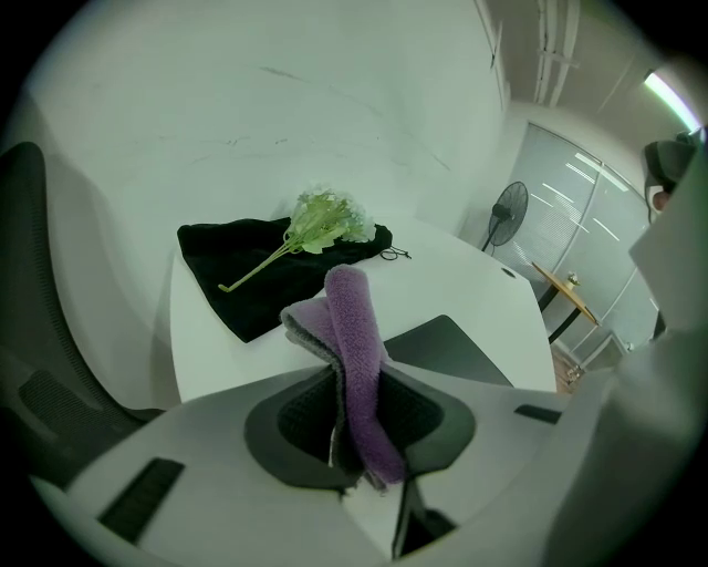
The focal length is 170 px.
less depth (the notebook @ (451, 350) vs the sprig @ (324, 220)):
The notebook
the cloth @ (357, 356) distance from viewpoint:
3.4 inches
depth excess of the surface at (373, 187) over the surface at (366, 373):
16.0 inches
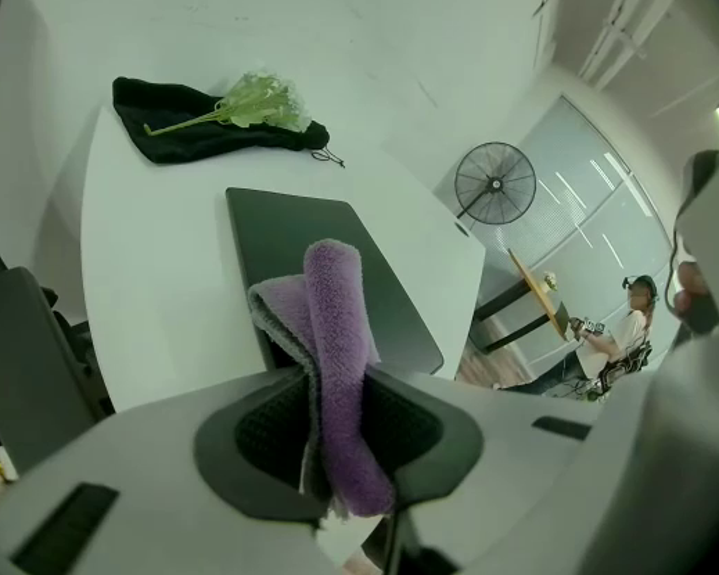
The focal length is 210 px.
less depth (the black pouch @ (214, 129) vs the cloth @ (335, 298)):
The cloth
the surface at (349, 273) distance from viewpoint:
3.7 inches
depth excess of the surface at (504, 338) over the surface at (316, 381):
75.6 inches
